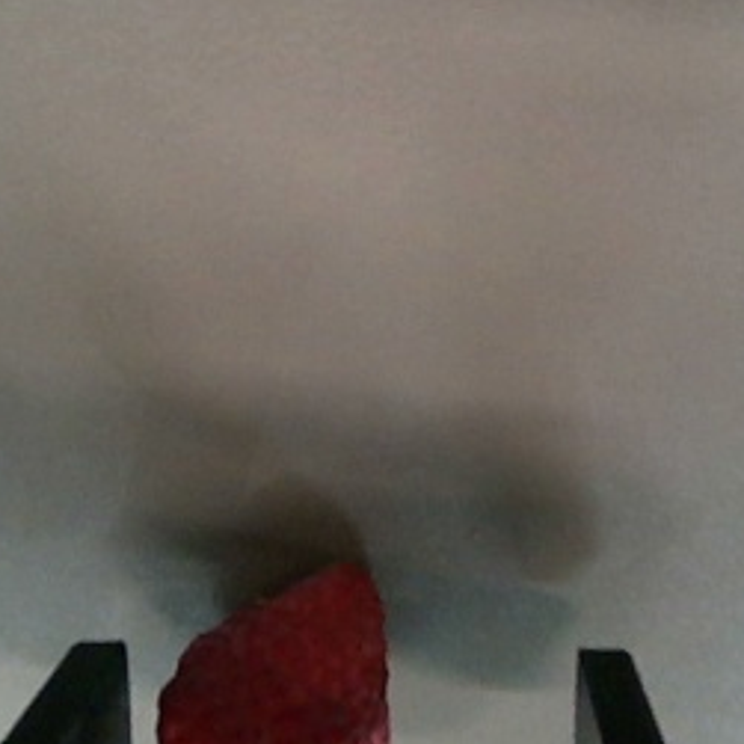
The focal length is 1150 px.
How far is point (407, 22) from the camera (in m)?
0.111
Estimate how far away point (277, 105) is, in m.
0.117
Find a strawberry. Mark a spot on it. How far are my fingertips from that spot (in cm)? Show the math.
Where the fingertips would meet: at (358, 700), depth ≈ 16.4 cm
Strawberry: at (271, 709), depth ≈ 14.3 cm
Ahead = object depth − fingertip depth = 14.3 − 16.4 = -2.1 cm
Right of the fingertips ≈ -1.0 cm
Down from the fingertips ≈ -0.7 cm
Distance = √(ahead² + right² + down²) = √((-2.1)² + (-1.0)² + (-0.7)²) = 2.4 cm
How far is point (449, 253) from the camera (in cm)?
12.6
